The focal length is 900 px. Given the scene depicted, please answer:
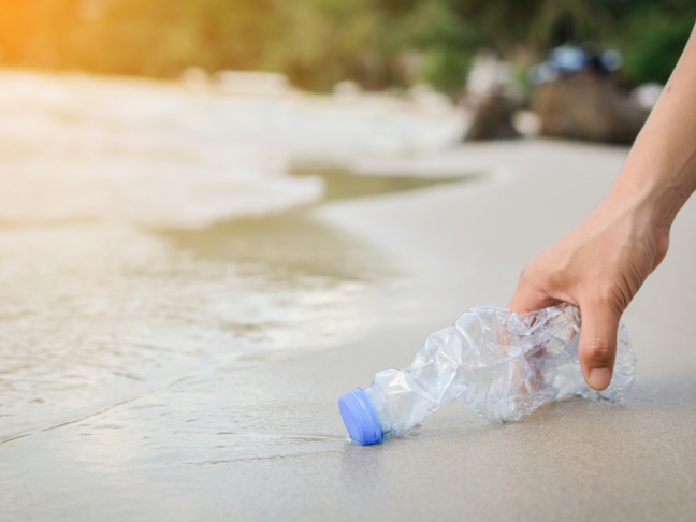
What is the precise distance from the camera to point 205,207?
5.45 meters

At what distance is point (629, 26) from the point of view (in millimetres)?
25591

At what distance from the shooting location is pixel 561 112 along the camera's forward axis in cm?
1386

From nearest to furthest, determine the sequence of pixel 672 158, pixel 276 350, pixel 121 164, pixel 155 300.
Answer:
pixel 672 158
pixel 276 350
pixel 155 300
pixel 121 164

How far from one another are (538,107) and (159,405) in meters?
13.3

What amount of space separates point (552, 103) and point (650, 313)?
12020 mm

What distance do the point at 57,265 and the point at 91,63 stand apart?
54104 millimetres

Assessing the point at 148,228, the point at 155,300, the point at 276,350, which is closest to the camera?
the point at 276,350

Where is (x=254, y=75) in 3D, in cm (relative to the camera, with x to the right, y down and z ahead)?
(-643, -1267, 6146)

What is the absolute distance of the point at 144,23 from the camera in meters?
61.6

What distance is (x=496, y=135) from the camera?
1443cm

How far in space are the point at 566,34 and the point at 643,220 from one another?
28580 millimetres

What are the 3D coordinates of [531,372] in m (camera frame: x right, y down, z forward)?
(0.35, 0.21, 1.75)

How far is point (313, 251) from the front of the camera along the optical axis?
374 cm

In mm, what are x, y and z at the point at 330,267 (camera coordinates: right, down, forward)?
(-66, 26, 3344)

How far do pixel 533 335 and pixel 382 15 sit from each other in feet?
96.5

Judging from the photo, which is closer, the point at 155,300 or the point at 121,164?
the point at 155,300

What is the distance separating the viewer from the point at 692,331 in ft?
7.54

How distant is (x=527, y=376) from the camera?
1733 millimetres

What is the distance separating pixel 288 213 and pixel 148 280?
7.13ft

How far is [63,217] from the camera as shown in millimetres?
4779

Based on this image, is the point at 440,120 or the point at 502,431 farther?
the point at 440,120

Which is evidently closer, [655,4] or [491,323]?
[491,323]
